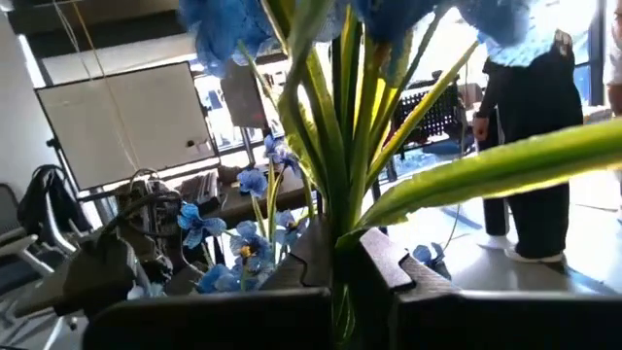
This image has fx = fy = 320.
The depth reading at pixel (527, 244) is 1.99 meters.
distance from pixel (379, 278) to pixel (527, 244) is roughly 2.38 meters
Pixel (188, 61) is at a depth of 2.71 meters.
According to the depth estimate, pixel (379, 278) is 0.07 meters from the camera.
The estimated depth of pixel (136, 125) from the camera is 2.65 meters.
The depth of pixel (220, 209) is 0.86 meters.
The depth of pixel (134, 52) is 2.82 meters.
